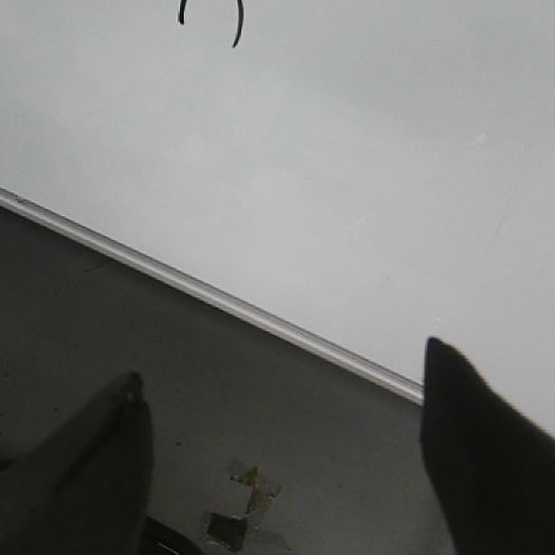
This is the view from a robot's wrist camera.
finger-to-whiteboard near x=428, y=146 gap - 291 mm
